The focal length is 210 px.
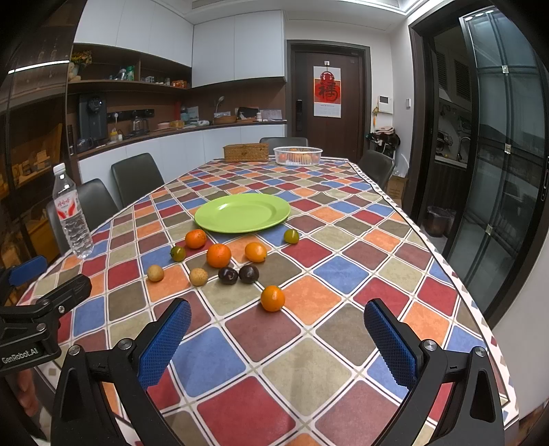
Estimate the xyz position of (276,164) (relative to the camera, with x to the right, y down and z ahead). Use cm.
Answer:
(-0.5, -37.0, 104.4)

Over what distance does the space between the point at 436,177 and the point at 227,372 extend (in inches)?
91.36

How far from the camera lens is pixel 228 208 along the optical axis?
521 millimetres

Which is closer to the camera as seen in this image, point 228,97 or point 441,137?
point 441,137

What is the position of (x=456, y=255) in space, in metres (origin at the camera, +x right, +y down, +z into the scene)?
(1.330, 0.137, 1.158)

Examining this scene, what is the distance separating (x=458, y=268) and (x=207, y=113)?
294.7 cm

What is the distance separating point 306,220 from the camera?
0.464 m

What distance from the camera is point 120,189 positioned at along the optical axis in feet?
3.048

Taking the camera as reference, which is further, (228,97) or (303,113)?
(303,113)

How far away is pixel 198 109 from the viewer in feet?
6.880

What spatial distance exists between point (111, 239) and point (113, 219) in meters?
0.163

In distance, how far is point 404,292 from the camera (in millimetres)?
262

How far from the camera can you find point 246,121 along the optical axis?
199.3cm

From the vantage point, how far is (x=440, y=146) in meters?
1.628

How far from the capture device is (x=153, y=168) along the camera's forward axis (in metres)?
1.184

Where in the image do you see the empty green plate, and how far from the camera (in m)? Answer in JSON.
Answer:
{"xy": [242, 212], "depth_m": 0.498}

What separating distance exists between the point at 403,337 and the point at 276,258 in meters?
0.281

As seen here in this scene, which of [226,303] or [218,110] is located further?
[218,110]
